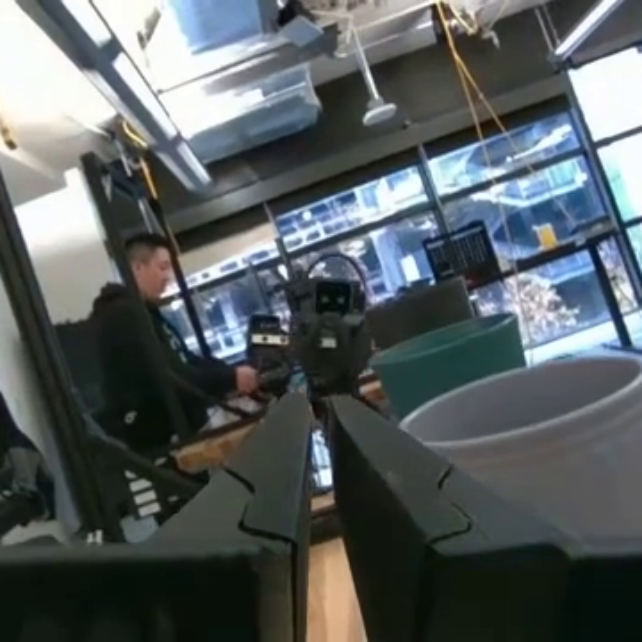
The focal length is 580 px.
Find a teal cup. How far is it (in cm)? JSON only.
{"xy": [468, 350], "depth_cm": 27.5}
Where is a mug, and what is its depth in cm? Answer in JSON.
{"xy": [555, 430], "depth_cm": 16.2}
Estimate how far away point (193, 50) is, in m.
3.403
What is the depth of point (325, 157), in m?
5.019
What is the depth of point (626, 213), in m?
4.593
